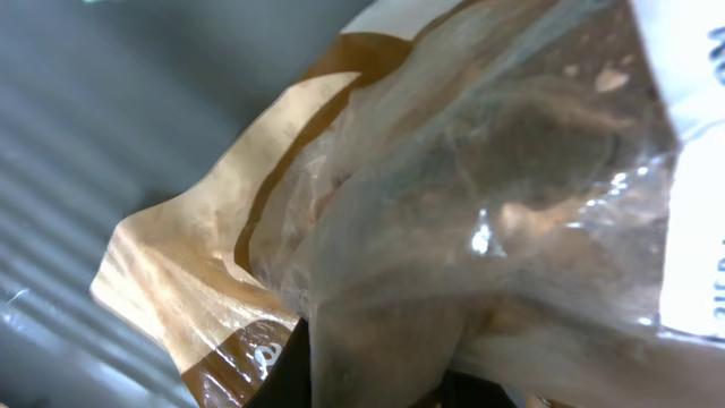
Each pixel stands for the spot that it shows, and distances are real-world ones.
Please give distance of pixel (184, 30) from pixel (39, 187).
Around 71 mm, point to point.
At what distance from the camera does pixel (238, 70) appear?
Estimated at 92 mm.
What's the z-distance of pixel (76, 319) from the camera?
Roughly 131 mm from the viewpoint.
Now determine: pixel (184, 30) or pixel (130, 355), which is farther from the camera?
My answer is pixel (130, 355).
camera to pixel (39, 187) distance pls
It's about 113 mm away.
